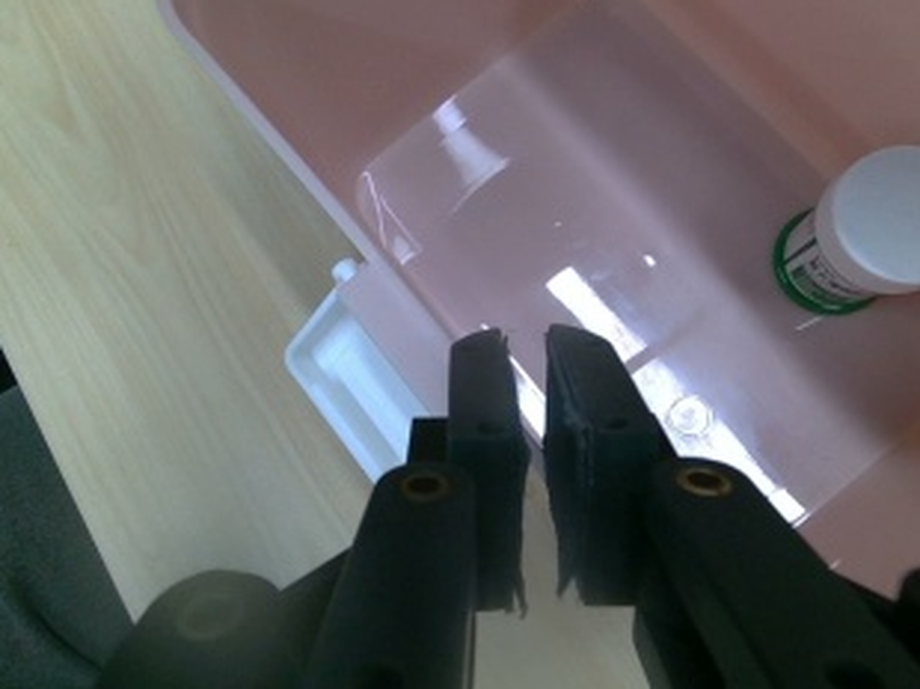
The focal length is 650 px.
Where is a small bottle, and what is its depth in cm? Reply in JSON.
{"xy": [894, 230], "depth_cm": 17.8}
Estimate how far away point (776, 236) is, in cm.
23.6
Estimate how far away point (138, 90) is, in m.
0.28
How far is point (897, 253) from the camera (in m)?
0.18
